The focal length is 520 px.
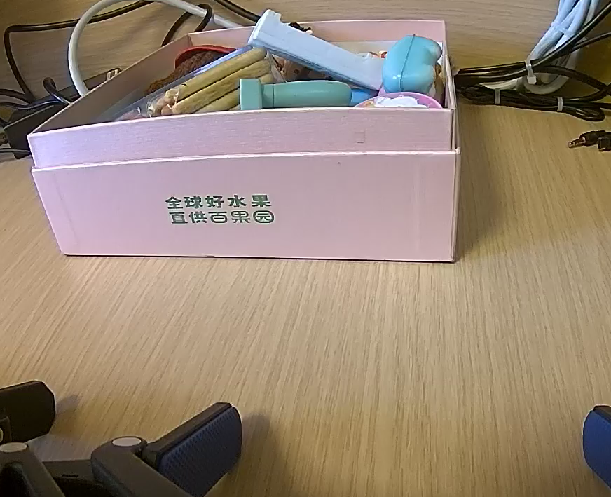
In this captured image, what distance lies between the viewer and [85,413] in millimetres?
160

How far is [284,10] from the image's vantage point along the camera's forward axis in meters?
0.380

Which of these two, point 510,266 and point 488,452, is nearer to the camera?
point 488,452

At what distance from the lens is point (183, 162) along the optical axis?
19.7cm

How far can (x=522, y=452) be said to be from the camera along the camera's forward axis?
0.128 meters

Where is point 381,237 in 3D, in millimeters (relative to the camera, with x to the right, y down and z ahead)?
(29, -4, 202)

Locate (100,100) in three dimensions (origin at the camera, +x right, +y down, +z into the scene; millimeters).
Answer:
(-111, -78, 258)

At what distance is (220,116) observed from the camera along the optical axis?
7.35 inches

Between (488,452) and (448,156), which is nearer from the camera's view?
(488,452)

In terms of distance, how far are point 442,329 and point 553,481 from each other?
2.64 inches

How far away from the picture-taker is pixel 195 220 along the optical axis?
8.38 inches

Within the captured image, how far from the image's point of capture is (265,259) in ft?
0.717

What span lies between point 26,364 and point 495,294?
0.183 m

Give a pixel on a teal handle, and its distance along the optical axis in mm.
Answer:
(299,94), 237 mm

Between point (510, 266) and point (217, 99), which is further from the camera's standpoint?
point (217, 99)

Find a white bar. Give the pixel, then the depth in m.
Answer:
[319,47], 0.252 m

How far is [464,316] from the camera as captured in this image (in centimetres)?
17.8

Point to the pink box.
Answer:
(257,212)

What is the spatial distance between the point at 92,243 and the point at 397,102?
0.150m

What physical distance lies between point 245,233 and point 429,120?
0.085 metres
